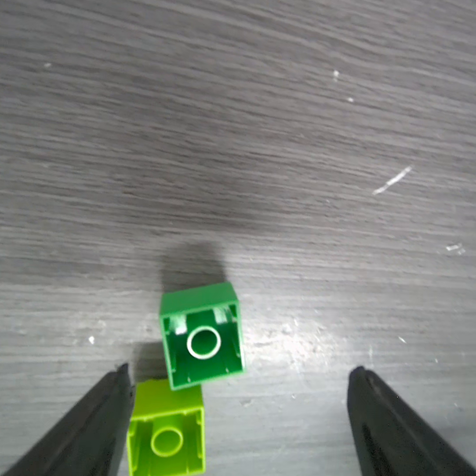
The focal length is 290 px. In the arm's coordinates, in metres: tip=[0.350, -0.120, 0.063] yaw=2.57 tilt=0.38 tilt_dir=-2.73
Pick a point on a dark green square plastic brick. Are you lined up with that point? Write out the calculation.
Dark green square plastic brick: at (201, 334)
Spot straight below the gripper: (219, 341)
Offset right in the picture: about -0.006 m
Offset up in the picture: about 0.001 m
Picture right, in the arm's axes = (cos(yaw), sin(yaw)) = (cos(2.57), sin(2.57)) = (-0.841, 0.541)
Picture up, in the arm's axes = (-sin(yaw), cos(yaw)) = (-0.541, -0.841)
Move = offset right * picture right + offset up * picture up = -0.006 * (-0.841, 0.541) + 0.001 * (-0.541, -0.841) = (0.005, -0.004) m
New position = tip + move = (0.350, -0.120) + (0.005, -0.004) = (0.355, -0.124) m
Length of the move = sqrt(0.005^2 + (-0.004)^2) = 0.006 m
Lined up (within 0.02 m)? 0.006 < 0.02, so yes
